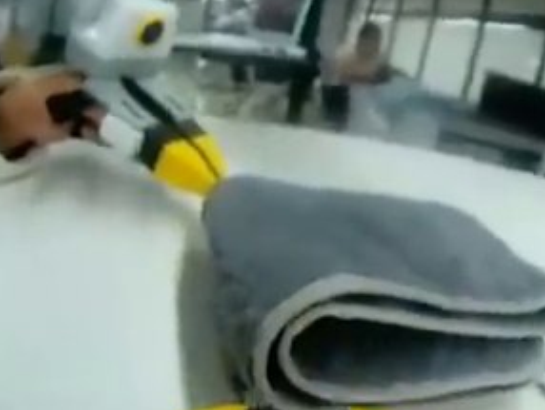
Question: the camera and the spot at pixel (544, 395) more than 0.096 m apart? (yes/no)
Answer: Yes.

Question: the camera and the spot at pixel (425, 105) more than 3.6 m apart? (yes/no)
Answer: No.

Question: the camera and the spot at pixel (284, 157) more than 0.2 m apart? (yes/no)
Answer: Yes.

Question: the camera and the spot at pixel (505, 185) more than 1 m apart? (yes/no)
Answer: No.

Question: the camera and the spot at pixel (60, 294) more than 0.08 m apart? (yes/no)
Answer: Yes.

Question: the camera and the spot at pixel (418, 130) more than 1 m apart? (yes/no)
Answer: Yes.

